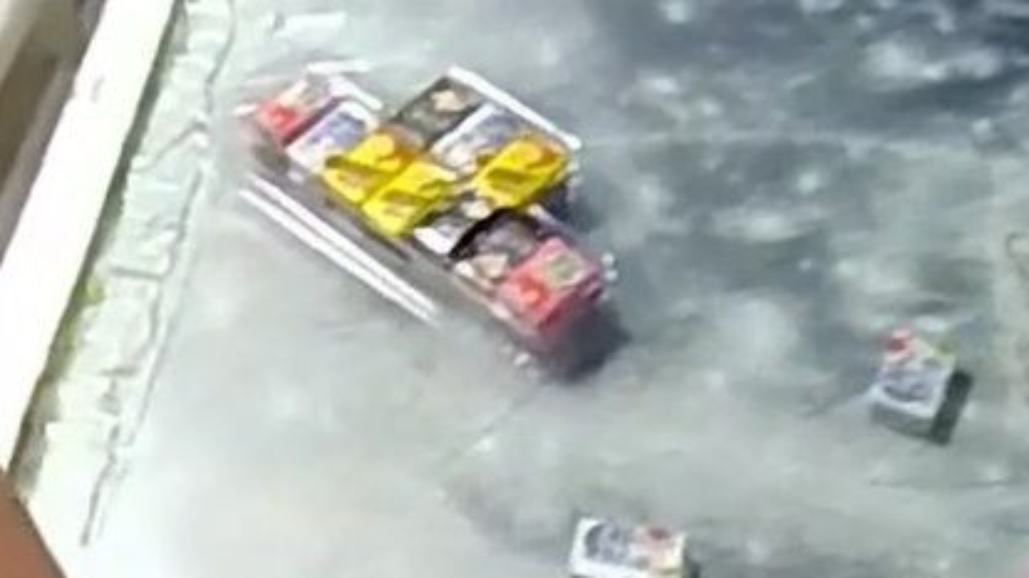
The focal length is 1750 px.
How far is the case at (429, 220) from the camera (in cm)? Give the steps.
Opposite edges: (244, 106), (620, 338)
Actual size ≈ 12.8 cm
Apparent size = √((620 - 244)² + (338 - 106)²) = 442 px
Depth = focal length × actual size / apparent size = 1750 × 12.8 / 442 = 50.7 cm
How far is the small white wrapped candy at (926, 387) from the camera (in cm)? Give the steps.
Opposite edges: (938, 342), (901, 433)
Actual size ≈ 2.5 cm
Apparent size = √((938 - 901)² + (433 - 342)²) = 98 px
Depth = focal length × actual size / apparent size = 1750 × 2.5 / 98 = 44.6 cm
